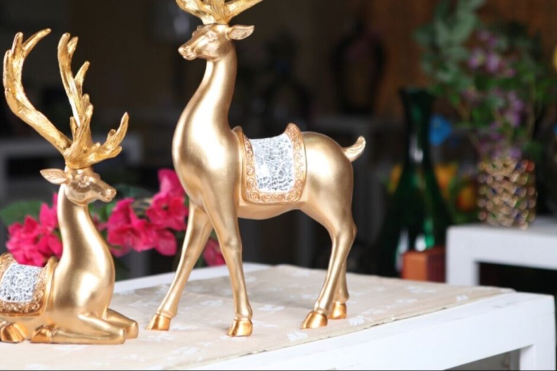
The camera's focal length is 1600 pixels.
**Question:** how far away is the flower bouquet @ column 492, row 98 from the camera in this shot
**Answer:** Approx. 2.33 meters

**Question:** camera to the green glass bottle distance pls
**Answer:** Approx. 2.27 meters

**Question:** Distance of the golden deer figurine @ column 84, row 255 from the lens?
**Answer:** Approx. 1.56 meters

